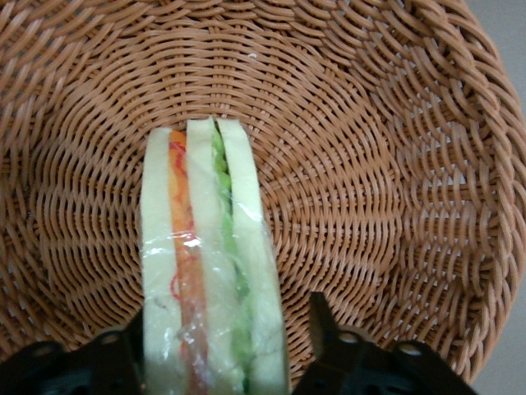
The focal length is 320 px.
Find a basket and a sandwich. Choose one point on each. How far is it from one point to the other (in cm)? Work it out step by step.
Basket: pixel (370, 164), depth: about 18.1 cm
Sandwich: pixel (223, 322), depth: about 11.0 cm
Difference in the image plane: about 9.7 cm
Depth difference = 18.1 - 11.0 = 7.1 cm
Distance = sqrt(difference in the image plane^2 + depth difference^2) = sqrt(9.7^2 + 7.1^2) = 12.0 cm
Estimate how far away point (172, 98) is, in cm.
17.6
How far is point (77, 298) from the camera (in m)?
0.193
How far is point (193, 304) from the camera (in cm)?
11.0
